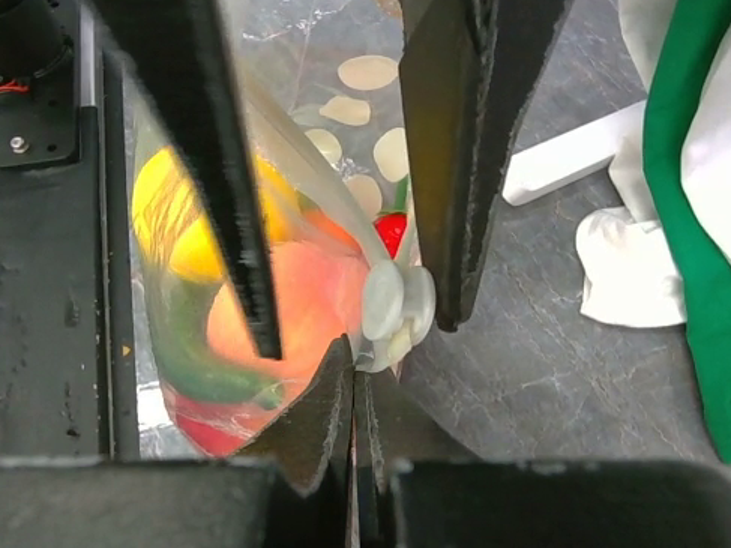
Determine whether point [362, 358] or point [469, 242] is closer to the camera.
(a) point [469, 242]
(b) point [362, 358]
a
Depth of point [497, 469] from the viewer?
(a) 34 millimetres
(b) 67 millimetres
a
What's the depth to point [60, 111]?
(a) 412 millimetres
(b) 858 millimetres
a
Which of point [192, 17] and point [32, 311] is at the greater distance from the camera?
(a) point [32, 311]
(b) point [192, 17]
a
Report the depth value at point [236, 380].
(a) 123 millimetres
(b) 210 millimetres
(c) 72 millimetres
(d) 42 millimetres
b
How far apart, point to point, are point [362, 358] and point [60, 111]?
(a) 544 millimetres
(b) 1115 millimetres
(c) 779 millimetres
(d) 380 millimetres
d
